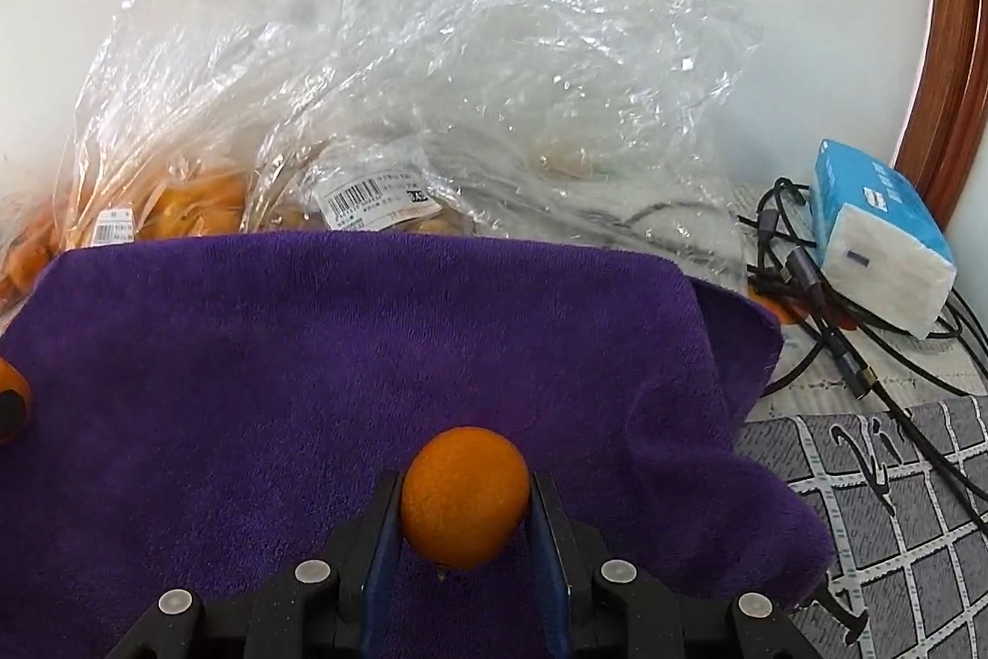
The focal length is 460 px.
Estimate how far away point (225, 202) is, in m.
0.228
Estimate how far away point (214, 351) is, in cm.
17.9
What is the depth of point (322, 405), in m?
0.162
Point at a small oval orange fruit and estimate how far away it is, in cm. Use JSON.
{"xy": [466, 487], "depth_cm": 10.1}
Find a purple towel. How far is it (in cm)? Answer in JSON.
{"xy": [225, 393], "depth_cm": 16.6}
